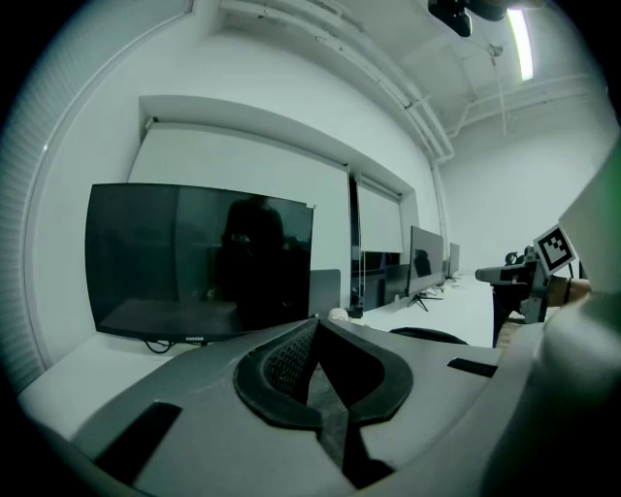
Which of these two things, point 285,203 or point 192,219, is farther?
point 285,203

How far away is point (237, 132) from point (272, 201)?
2.107ft

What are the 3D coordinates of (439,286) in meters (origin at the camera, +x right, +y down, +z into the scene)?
(1.147, 0.353, 1.073)

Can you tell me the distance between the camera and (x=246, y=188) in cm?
64.1

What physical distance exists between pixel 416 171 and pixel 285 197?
1702 millimetres

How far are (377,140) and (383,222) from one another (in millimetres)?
730

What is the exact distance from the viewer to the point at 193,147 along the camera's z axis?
1.654ft

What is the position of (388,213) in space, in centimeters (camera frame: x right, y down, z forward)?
(74.0, -34.4, 132.5)

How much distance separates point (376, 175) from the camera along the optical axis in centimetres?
112.2

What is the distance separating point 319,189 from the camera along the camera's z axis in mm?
855

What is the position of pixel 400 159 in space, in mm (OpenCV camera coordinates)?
(871, -885, 1210)

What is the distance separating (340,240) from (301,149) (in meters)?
0.617

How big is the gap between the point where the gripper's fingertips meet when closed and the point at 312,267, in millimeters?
688

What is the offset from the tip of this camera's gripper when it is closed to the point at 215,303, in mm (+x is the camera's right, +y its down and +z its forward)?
(-230, 73, 179)

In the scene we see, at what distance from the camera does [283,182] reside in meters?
0.739

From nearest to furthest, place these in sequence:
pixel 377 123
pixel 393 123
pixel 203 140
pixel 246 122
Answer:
pixel 203 140, pixel 246 122, pixel 377 123, pixel 393 123

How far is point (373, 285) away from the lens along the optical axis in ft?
3.955

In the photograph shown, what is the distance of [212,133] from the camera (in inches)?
21.55

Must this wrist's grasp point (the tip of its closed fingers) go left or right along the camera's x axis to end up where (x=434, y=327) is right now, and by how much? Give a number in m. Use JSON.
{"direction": "right", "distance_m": 0.511}

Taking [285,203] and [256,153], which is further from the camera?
[256,153]

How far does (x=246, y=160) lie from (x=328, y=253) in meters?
0.672

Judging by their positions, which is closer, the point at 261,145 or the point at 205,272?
the point at 205,272

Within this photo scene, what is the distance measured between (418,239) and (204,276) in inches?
35.83

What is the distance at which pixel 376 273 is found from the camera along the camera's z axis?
4.099 feet

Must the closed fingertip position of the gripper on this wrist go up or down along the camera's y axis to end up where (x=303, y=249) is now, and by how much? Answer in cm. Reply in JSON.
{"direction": "up", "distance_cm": 4.8}

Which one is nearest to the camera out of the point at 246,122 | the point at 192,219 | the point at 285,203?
the point at 192,219

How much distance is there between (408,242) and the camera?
1364 mm
